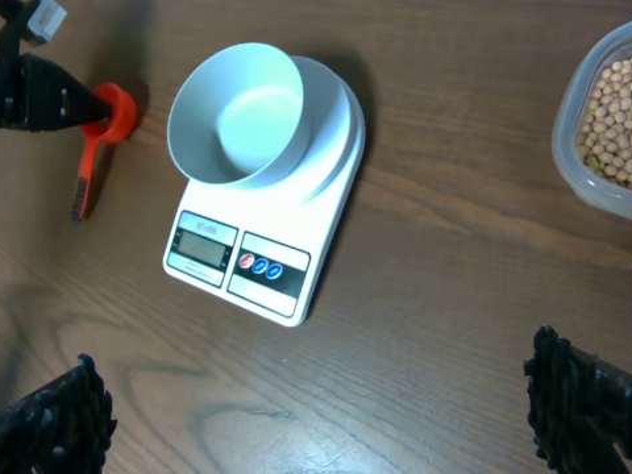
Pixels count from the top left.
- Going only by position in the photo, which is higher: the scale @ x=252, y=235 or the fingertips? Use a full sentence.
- The scale @ x=252, y=235 is higher in the photo.
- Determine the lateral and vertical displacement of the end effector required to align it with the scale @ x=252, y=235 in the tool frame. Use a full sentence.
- The alignment correction needed for the scale @ x=252, y=235 in the gripper frame is 47 mm to the left and 81 mm down.
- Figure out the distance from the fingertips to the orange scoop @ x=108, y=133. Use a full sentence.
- The straight-line distance between the gripper tips and the orange scoop @ x=108, y=133 is 449 mm.
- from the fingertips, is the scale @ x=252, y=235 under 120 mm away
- no
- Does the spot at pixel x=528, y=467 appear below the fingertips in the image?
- Yes.
